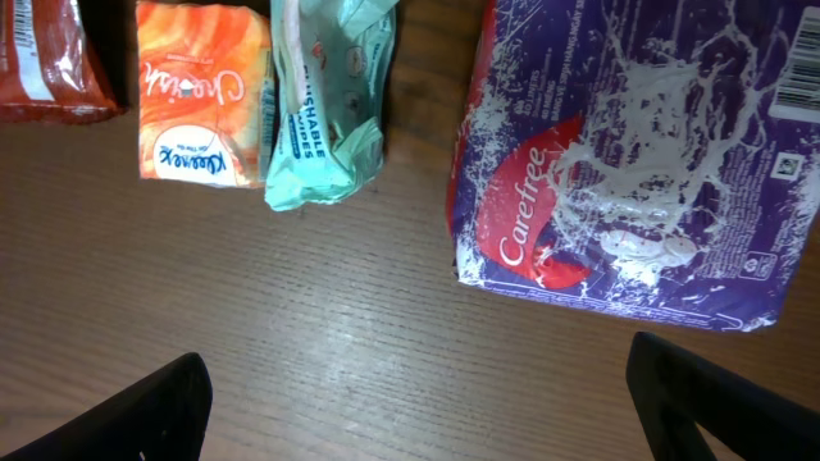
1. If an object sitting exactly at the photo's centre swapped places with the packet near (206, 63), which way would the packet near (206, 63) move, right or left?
right
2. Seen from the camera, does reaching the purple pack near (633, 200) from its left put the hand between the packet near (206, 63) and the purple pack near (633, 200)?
yes
